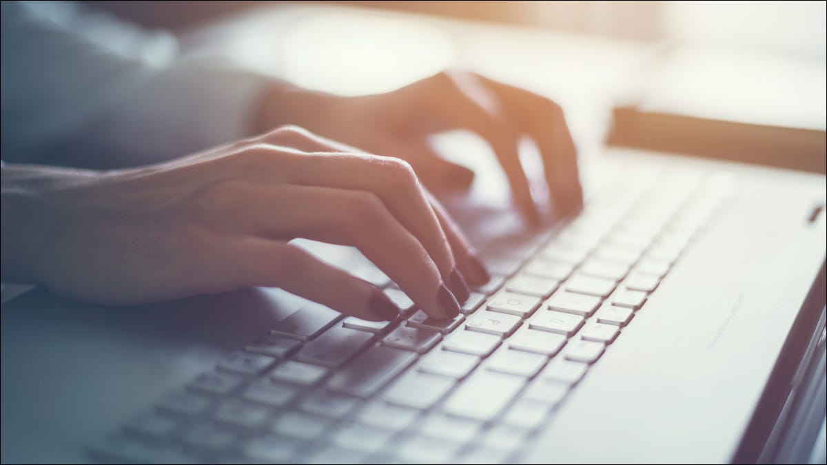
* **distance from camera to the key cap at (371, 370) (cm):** 39
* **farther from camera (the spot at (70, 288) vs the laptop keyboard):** spot at (70, 288)
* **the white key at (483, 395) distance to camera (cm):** 37
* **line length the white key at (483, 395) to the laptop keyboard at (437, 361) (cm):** 3
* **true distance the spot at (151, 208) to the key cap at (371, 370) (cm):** 14
